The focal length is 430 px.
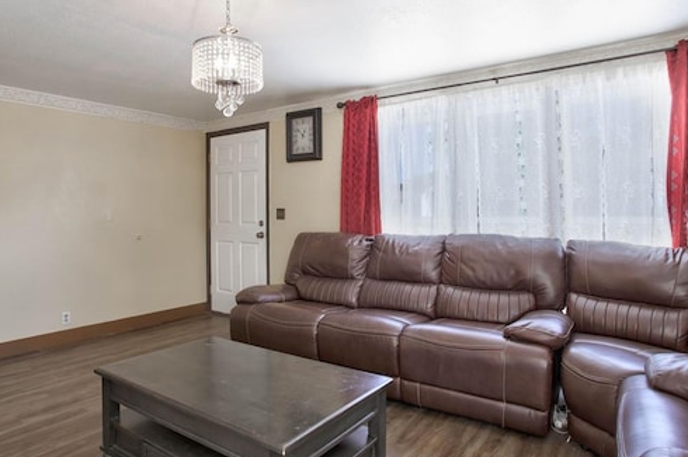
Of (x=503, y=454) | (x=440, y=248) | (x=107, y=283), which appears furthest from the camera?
(x=107, y=283)

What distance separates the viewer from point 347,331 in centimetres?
292

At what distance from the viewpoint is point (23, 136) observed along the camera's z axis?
371 centimetres

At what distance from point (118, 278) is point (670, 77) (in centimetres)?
487

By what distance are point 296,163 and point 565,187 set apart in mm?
2471

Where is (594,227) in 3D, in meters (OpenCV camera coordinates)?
(1.69, -0.01, 2.96)

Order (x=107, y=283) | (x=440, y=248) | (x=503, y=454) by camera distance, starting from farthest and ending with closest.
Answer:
(x=107, y=283) > (x=440, y=248) > (x=503, y=454)

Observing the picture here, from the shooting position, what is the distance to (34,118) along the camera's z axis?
12.4 feet

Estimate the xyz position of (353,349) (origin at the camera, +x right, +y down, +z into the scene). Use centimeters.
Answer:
(6, 81, 289)

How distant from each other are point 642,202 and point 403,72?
190 centimetres

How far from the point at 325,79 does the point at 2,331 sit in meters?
3.48

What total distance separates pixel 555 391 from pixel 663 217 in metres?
1.30

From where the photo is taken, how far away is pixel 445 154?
352cm

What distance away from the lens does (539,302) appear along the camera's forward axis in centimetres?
286

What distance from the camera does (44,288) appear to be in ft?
12.6

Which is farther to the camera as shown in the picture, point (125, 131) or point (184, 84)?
point (125, 131)

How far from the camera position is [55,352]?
375 cm

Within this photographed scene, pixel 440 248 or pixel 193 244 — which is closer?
pixel 440 248

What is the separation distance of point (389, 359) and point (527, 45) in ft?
7.41

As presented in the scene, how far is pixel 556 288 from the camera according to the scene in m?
2.82

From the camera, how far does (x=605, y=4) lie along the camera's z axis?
2322 mm

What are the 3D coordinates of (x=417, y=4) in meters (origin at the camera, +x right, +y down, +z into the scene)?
(0.39, -1.19, 2.29)

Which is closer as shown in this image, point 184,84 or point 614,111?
point 614,111
